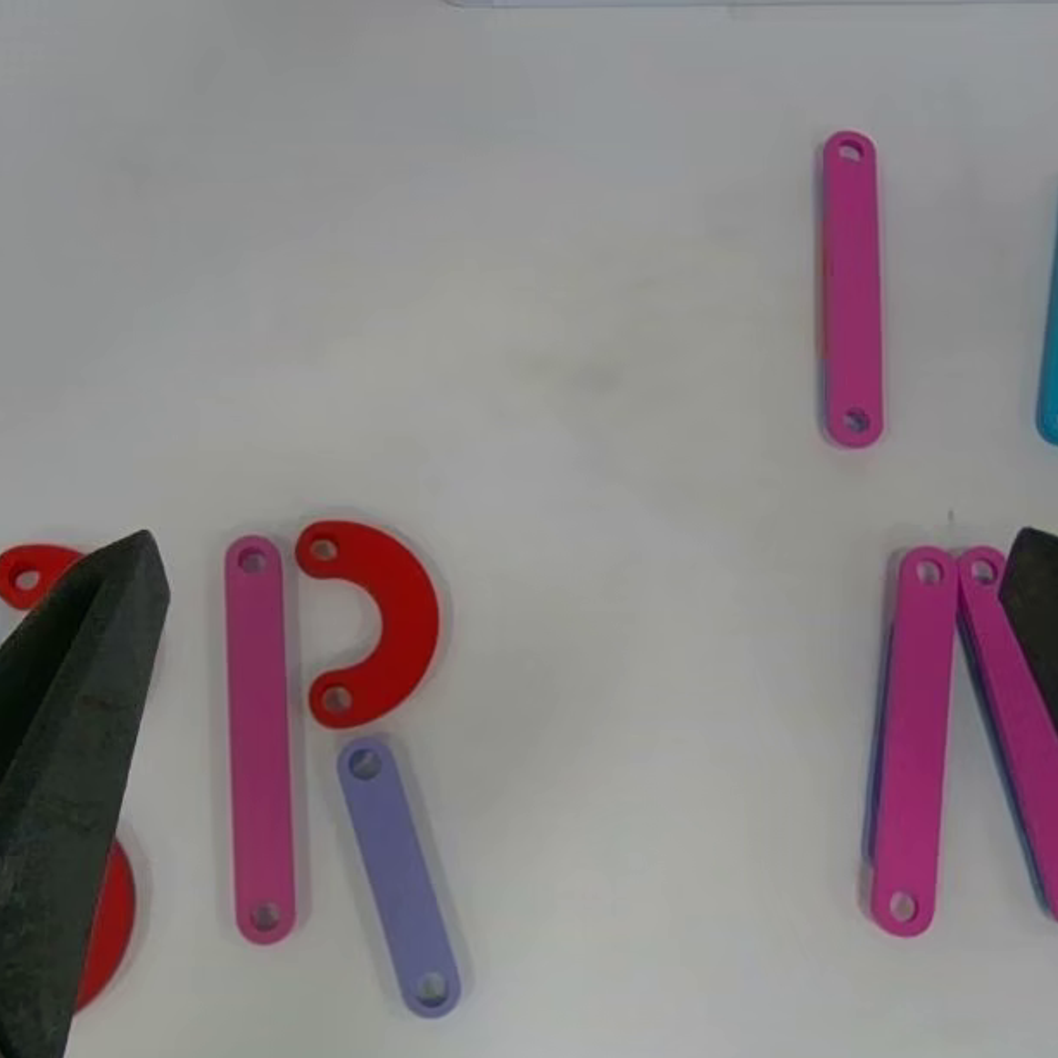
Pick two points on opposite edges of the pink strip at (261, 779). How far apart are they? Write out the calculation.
Real size ≈ 12.9 cm
Edges: (254, 537), (266, 943)
Apparent size = √((266 - 254)² + (943 - 537)²) = 406 px
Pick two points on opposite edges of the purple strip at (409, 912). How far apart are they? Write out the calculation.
Real size ≈ 8.9 cm
Edges: (360, 738), (439, 1017)
Apparent size = √((439 - 360)² + (1017 - 738)²) = 290 px
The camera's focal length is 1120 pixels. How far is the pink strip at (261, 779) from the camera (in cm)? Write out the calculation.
Depth = focal length × real size / apparent size = 1120 × 12.9 / 406 = 35.6 cm
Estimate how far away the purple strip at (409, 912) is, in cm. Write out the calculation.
Depth = focal length × real size / apparent size = 1120 × 8.9 / 290 = 34.4 cm
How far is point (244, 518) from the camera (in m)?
0.376
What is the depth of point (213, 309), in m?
0.397
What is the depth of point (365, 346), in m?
0.398
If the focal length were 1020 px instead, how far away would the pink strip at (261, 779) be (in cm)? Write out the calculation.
Depth = focal length × real size / apparent size = 1020 × 12.9 / 406 = 32.4 cm
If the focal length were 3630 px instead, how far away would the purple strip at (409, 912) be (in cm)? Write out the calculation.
Depth = focal length × real size / apparent size = 3630 × 8.9 / 290 = 111.4 cm
